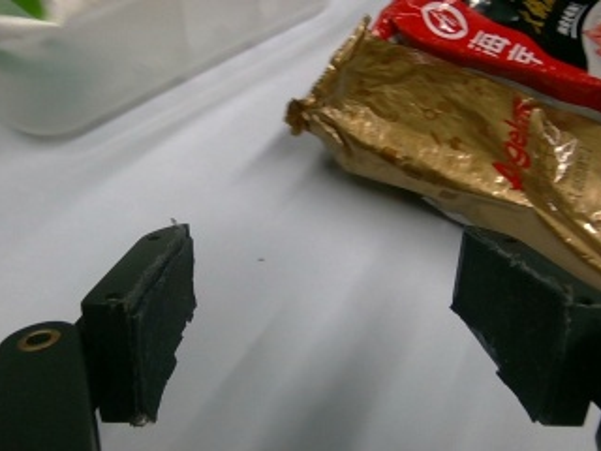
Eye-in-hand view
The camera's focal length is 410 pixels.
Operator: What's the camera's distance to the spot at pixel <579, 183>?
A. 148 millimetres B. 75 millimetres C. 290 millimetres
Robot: A
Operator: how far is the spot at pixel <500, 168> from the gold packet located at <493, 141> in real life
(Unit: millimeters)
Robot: 12 millimetres
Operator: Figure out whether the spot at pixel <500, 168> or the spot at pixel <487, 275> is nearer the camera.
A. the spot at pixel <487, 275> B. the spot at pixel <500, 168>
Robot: A
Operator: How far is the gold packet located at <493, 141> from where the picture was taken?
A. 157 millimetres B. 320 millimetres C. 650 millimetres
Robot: A
